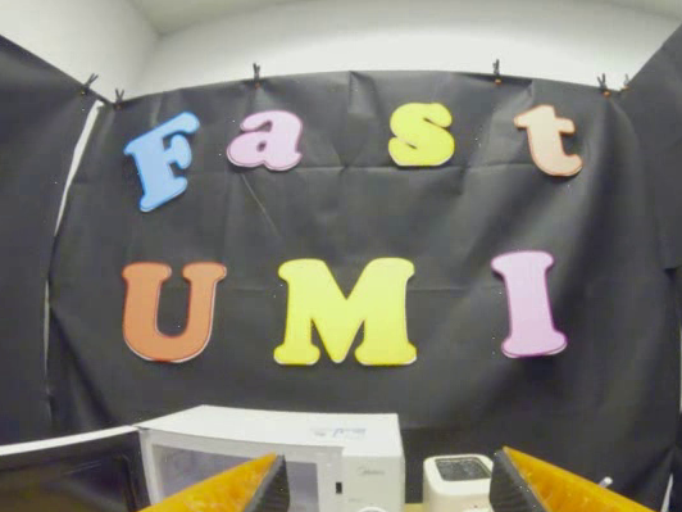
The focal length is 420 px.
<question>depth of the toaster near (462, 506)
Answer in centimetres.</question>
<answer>It's about 49 cm away.</answer>
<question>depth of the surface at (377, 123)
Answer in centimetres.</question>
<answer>It's about 123 cm away.</answer>
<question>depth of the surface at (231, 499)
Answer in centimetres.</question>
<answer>It's about 11 cm away.</answer>
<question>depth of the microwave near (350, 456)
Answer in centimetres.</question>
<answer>It's about 49 cm away.</answer>
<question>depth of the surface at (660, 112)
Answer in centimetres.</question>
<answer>It's about 88 cm away.</answer>
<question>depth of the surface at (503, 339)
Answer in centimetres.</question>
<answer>It's about 95 cm away.</answer>
